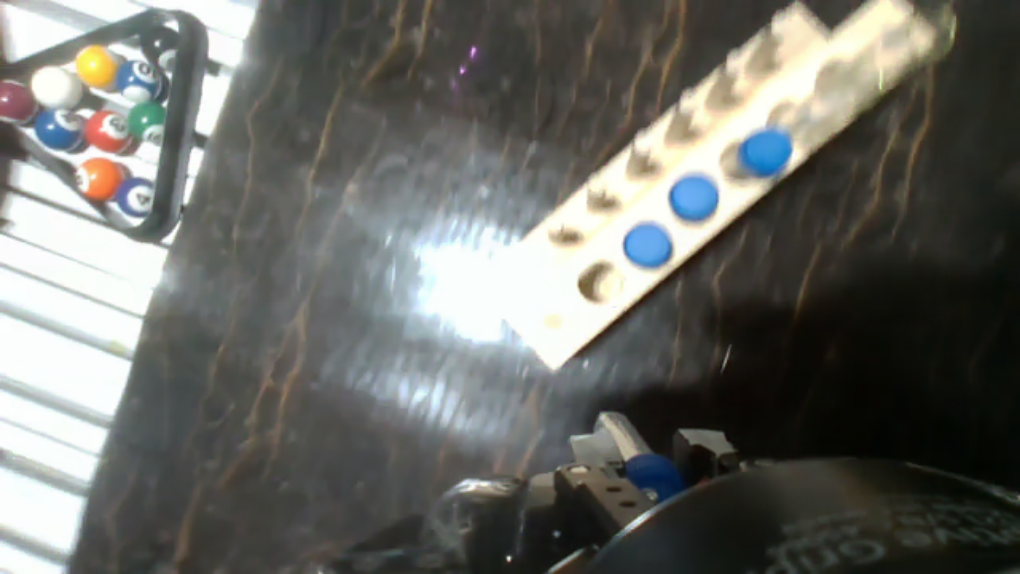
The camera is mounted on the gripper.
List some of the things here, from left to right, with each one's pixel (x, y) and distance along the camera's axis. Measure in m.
- small billiard ball: [18, 104]; 0.430 m
- small billiard ball: [53, 86]; 0.422 m
- small billiard ball: [59, 129]; 0.425 m
- small billiard ball: [98, 179]; 0.422 m
- small billiard ball: [98, 66]; 0.424 m
- small billiard ball: [107, 131]; 0.423 m
- small billiard ball: [136, 196]; 0.420 m
- small billiard ball: [139, 82]; 0.424 m
- small billiard ball: [145, 120]; 0.424 m
- small billiard ball: [160, 45]; 0.429 m
- black triangle ball rack: [187, 70]; 0.432 m

